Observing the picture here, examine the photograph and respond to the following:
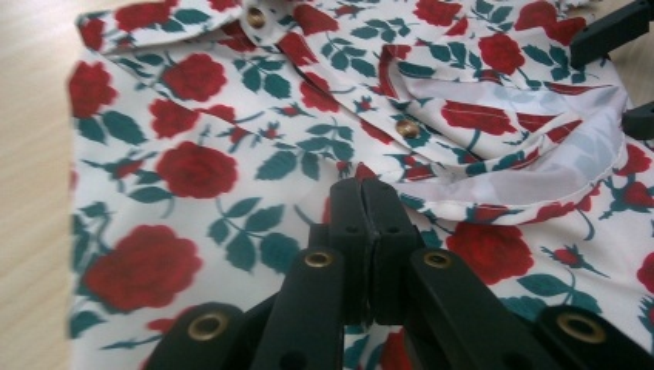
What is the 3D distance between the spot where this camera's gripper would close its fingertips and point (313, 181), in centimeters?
5.4

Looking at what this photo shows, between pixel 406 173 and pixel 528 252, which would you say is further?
pixel 406 173

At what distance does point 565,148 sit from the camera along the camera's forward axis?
16.2 centimetres

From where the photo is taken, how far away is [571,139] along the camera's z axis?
0.543ft

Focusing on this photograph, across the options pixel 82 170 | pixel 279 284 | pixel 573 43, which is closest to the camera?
pixel 279 284

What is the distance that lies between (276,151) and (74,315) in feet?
0.350

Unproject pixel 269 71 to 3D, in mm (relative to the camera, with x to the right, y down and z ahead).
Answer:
(-36, -71, 209)

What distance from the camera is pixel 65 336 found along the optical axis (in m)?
0.121

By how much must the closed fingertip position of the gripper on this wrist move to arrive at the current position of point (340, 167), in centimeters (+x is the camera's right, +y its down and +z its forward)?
(-0.3, -1.7, 5.6)

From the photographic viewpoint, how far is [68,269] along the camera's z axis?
0.135 m

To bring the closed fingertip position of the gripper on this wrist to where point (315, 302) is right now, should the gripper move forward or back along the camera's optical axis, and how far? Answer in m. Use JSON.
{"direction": "back", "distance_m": 0.054}

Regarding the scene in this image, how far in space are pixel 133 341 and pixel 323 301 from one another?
10.0 cm

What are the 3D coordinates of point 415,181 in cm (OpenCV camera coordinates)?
(4.4, -0.2, 16.6)

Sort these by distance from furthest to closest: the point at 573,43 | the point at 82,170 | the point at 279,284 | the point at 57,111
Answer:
the point at 573,43, the point at 57,111, the point at 82,170, the point at 279,284

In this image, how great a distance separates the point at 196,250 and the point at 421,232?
0.097 m

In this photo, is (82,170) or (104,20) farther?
(104,20)

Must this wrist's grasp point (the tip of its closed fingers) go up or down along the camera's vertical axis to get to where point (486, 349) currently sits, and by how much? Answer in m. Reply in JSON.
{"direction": "down", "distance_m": 0.017}

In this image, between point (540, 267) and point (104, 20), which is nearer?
point (540, 267)

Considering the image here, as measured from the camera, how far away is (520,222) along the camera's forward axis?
5.71 inches

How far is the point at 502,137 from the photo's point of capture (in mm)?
180

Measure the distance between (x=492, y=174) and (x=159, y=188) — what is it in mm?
159

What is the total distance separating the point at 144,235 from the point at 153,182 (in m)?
0.027

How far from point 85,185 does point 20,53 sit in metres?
0.128

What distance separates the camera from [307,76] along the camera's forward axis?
20.6 centimetres

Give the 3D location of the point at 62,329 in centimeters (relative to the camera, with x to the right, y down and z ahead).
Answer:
(-9.8, 5.3, 12.3)

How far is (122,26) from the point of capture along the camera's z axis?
200mm

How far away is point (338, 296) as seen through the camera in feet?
0.201
